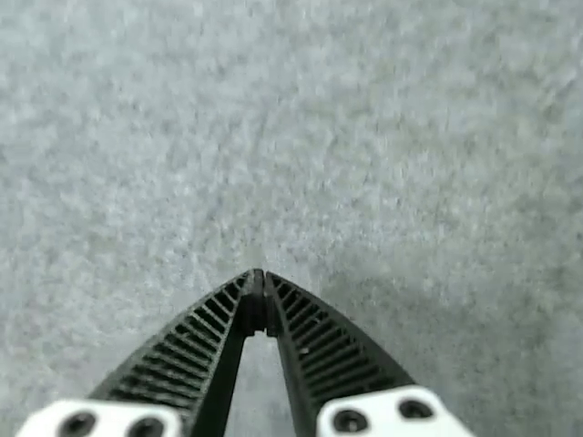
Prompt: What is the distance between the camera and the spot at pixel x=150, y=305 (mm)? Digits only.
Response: 162

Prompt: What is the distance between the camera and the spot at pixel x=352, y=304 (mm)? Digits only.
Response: 147

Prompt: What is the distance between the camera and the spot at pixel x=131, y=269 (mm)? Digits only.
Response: 169

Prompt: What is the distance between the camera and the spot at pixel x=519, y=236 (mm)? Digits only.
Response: 146

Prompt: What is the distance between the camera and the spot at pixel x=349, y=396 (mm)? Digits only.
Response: 80

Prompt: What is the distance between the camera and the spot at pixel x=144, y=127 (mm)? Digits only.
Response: 193

